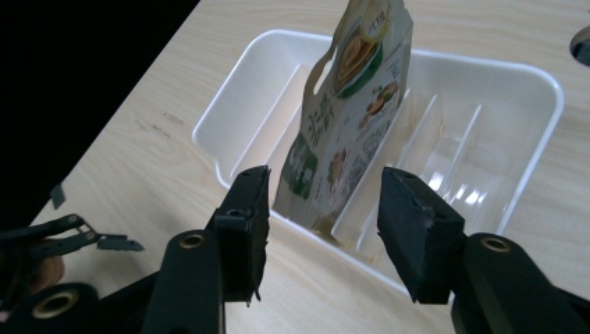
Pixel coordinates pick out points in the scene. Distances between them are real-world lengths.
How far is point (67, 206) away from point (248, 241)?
516 mm

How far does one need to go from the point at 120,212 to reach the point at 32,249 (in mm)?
147

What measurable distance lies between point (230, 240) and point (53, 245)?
0.28m

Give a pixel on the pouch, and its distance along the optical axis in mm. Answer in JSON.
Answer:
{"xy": [348, 117], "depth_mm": 168}

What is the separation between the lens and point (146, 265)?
1.146ft

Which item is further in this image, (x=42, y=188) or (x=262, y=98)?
(x=42, y=188)

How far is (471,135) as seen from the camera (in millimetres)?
211

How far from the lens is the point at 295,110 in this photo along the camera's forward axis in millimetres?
266

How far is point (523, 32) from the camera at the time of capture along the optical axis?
10.68 inches

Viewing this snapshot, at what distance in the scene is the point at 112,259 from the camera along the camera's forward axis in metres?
0.38

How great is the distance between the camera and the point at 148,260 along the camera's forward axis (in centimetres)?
35.1

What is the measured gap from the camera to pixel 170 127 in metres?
0.43

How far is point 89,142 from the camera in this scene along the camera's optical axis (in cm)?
52.3

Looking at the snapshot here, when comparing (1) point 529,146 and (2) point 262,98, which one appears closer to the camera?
(1) point 529,146

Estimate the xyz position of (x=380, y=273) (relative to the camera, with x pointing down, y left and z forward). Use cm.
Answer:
(7.0, -5.6, 19.7)

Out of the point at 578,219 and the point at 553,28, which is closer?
the point at 578,219

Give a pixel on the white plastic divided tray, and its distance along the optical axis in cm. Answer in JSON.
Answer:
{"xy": [238, 113], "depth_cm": 28.5}

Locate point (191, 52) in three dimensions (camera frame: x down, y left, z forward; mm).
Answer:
(-183, 165, 482)

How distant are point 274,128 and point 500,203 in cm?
19.1
